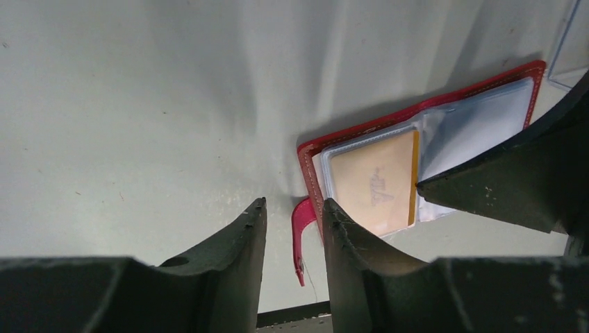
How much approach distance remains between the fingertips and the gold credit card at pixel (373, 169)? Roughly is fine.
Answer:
4 centimeters
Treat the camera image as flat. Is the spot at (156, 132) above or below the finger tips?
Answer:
above
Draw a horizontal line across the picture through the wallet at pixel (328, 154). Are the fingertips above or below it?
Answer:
below
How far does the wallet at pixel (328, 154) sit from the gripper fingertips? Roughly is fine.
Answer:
4 centimeters
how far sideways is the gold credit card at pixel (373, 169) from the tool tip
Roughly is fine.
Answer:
5 centimeters right
